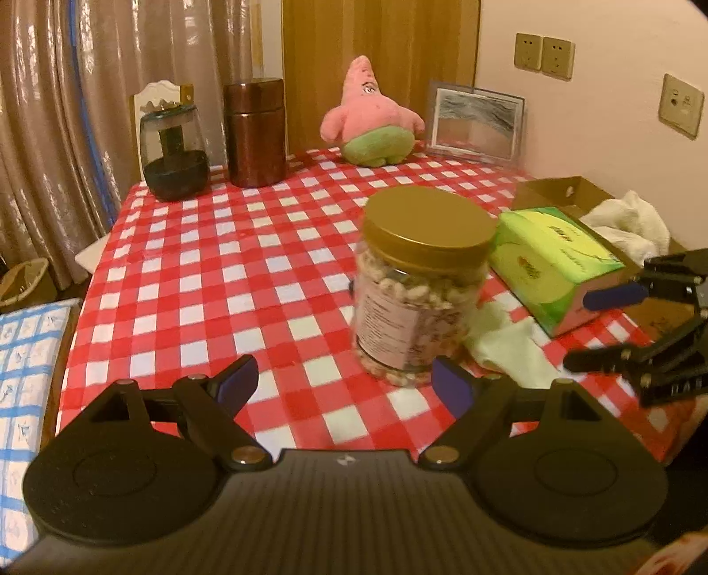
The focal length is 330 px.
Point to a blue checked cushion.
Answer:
(22,388)

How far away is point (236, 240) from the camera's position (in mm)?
433

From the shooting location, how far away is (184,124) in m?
0.490

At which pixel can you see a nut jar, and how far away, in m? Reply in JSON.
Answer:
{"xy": [420, 283], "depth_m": 0.207}

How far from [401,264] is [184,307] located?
248 mm

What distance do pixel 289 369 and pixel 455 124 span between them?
639mm

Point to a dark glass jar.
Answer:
(175,149)

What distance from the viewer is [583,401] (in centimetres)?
7.1

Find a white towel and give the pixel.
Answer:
[628, 221]

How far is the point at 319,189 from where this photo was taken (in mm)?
561

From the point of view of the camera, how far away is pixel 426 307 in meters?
0.212

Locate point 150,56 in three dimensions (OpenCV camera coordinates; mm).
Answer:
(-842, -964, 995)

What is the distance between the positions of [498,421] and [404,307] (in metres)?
0.144

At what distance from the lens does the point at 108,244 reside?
1.378 feet

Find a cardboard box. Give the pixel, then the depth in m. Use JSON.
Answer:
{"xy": [558, 192], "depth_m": 0.502}

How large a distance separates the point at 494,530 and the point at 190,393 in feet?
0.278

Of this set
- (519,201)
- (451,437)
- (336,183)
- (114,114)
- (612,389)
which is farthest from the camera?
(114,114)

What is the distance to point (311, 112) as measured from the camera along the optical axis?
66.4 cm

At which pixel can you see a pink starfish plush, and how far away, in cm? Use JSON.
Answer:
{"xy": [372, 114], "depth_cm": 56.8}

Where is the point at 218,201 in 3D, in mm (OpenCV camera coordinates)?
(-217, -135, 527)

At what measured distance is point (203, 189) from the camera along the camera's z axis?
563mm

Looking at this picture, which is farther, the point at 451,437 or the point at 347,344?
the point at 347,344

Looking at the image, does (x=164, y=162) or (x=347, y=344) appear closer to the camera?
(x=347, y=344)
